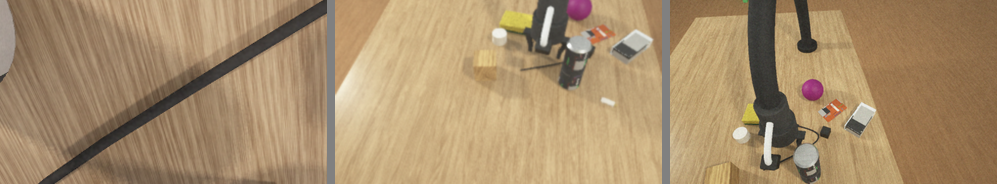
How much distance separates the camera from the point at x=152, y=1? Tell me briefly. Its depth is about 3.8 in.
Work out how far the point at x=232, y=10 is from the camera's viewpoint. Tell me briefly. 3.9 in from the camera.
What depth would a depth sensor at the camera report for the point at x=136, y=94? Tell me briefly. Around 4.2 in.
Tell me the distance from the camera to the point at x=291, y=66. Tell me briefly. Approximately 4.1 in.
